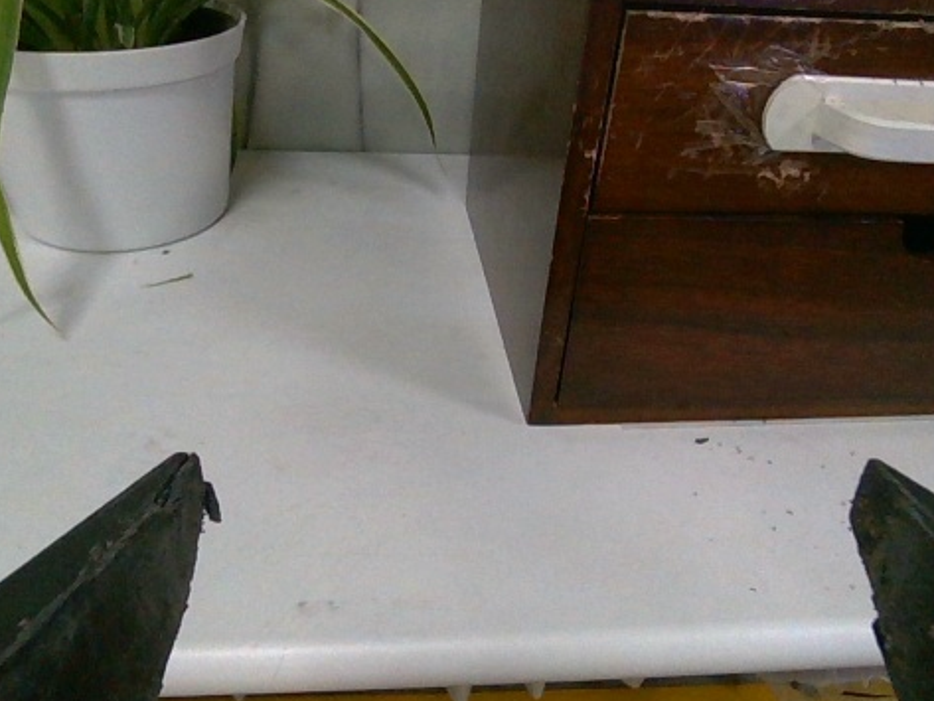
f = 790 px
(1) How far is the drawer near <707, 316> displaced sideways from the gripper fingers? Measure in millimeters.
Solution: 108 millimeters right or so.
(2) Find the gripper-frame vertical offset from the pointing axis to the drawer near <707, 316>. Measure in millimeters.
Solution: You'd move 100 millimeters down.
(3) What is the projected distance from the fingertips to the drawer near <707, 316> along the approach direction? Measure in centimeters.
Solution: 23.5 centimeters more.
